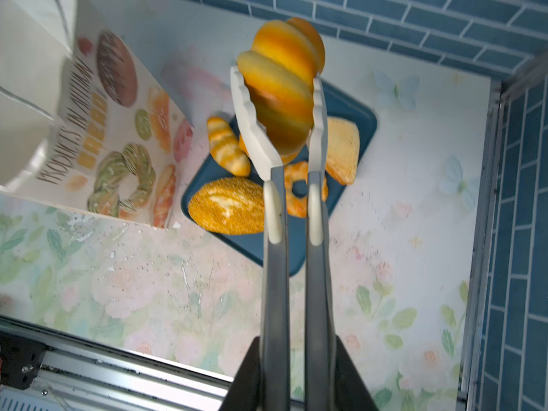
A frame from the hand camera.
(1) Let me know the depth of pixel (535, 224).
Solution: around 0.394 metres
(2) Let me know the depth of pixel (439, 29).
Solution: around 0.463 metres
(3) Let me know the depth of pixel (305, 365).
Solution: around 0.069 metres
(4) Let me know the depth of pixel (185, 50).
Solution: around 0.551 metres
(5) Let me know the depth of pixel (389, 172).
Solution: around 0.480 metres
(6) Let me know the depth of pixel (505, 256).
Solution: around 0.440 metres
